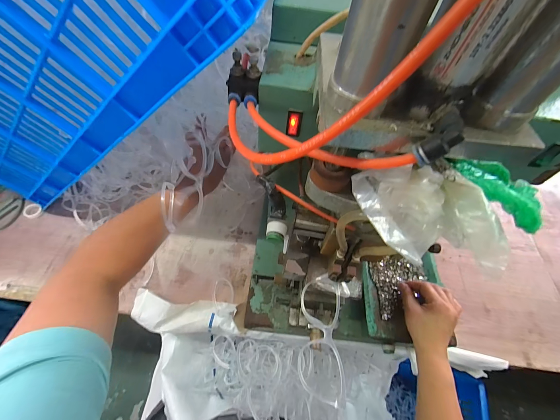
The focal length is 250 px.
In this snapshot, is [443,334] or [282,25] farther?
[443,334]

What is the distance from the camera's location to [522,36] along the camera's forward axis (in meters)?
0.125

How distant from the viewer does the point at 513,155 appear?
26.0 cm

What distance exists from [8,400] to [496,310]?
731mm

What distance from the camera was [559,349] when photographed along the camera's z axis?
19.45 inches

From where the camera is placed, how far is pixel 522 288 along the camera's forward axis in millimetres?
559

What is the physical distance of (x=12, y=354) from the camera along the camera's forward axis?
0.190m

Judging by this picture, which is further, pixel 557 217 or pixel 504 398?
pixel 504 398

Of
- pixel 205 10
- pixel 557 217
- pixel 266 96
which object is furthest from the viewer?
pixel 557 217

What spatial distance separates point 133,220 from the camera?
0.317m

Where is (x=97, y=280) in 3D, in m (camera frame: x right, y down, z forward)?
(-0.192, 0.074, 0.264)

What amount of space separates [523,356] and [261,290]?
1.709 ft

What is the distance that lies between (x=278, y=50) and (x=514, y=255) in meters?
0.720

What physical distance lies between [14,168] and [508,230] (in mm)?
1062

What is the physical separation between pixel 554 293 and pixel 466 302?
0.709 feet

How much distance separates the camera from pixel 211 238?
1.845ft

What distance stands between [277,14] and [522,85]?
20.5 cm

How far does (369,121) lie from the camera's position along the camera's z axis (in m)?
0.148

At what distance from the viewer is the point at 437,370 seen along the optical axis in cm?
36.1

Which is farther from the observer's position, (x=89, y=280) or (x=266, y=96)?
(x=89, y=280)

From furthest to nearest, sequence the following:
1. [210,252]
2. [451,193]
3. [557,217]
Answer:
[557,217], [210,252], [451,193]

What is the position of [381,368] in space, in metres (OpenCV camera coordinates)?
(0.303, 0.472, 0.750)

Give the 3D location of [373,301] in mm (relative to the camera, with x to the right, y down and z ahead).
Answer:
(164, 161, 442)
